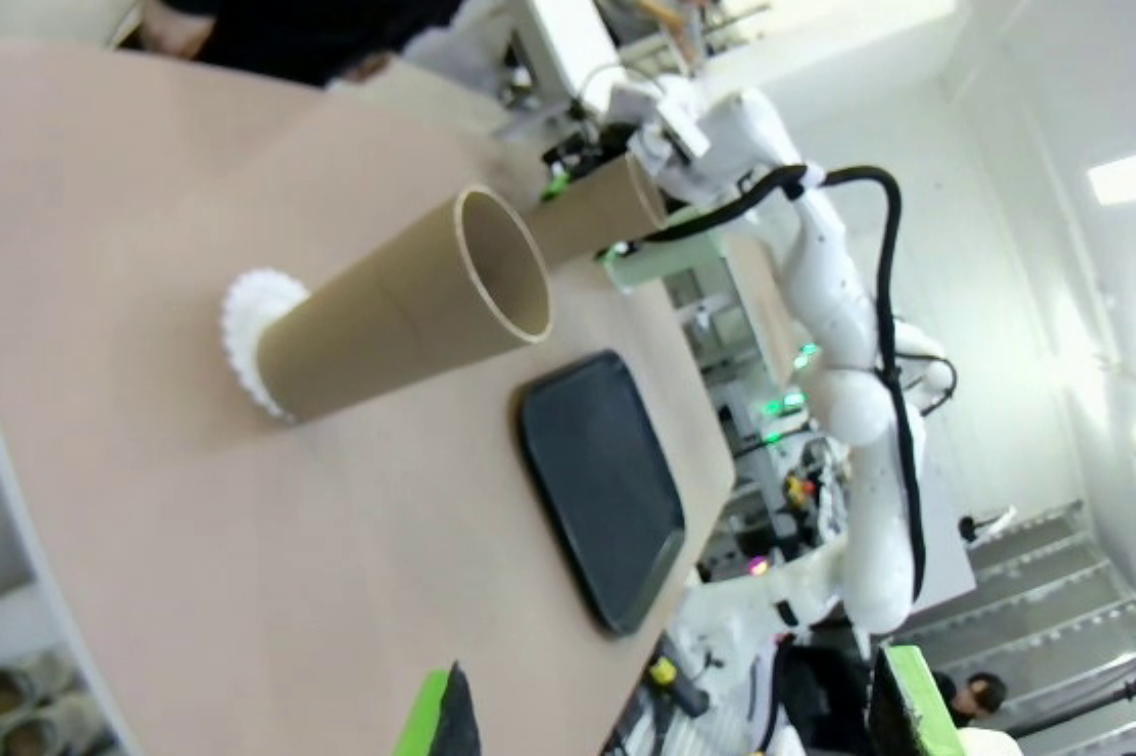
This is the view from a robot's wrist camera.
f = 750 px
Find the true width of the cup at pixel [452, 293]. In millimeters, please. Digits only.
70
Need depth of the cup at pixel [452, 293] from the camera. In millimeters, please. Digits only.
337
